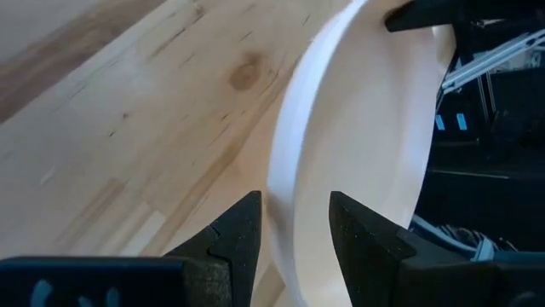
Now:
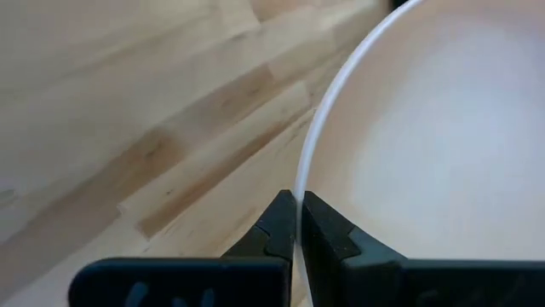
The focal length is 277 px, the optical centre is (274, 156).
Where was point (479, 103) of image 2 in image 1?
out of view
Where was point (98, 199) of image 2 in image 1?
out of view
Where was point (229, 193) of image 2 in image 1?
[21, 166]
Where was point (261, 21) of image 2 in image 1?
out of view
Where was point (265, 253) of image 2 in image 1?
on the gripper
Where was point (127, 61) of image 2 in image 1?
out of view
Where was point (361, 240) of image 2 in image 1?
on the gripper
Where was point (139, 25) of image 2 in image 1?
out of view
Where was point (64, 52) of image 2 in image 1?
out of view
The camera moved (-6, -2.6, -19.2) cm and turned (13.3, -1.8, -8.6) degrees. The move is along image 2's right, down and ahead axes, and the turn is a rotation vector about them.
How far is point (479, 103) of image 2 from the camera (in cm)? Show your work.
Same point in image 1: out of view, so can't triangulate
Depth by eye ≈ 13.6 cm
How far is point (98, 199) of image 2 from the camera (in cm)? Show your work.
Same point in image 1: out of view, so can't triangulate
Depth by eye ≈ 23.5 cm
